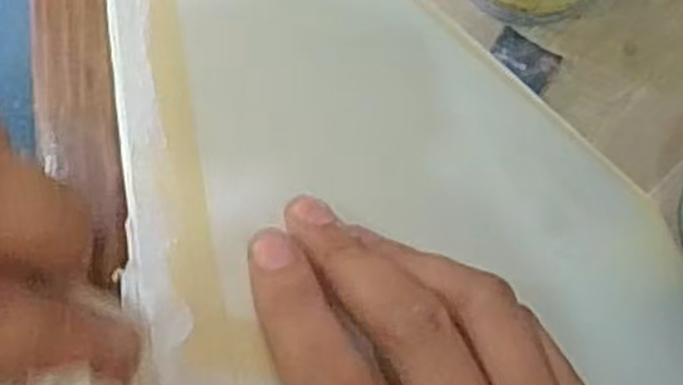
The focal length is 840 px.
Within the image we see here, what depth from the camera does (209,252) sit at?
21.3cm

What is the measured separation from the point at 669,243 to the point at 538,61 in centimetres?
22.7

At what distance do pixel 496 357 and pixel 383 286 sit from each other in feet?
0.123

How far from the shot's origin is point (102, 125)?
0.687 feet

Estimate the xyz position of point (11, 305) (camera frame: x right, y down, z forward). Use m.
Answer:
(-0.054, 0.018, 0.146)

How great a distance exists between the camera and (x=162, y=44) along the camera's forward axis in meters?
0.242

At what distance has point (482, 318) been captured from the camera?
0.229 m

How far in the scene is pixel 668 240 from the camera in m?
0.778

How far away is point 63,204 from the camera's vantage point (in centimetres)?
15.5

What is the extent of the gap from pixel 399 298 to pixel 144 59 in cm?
9.3

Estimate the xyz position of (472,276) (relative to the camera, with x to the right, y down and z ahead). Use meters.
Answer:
(0.037, 0.024, 0.239)

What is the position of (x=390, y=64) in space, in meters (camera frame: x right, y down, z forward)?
(0.024, -0.063, 0.411)

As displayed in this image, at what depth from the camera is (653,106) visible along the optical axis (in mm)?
838

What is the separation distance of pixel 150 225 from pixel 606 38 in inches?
29.33

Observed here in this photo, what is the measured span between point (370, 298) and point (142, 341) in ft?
0.210

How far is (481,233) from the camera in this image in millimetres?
370

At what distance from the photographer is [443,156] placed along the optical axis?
38.8cm
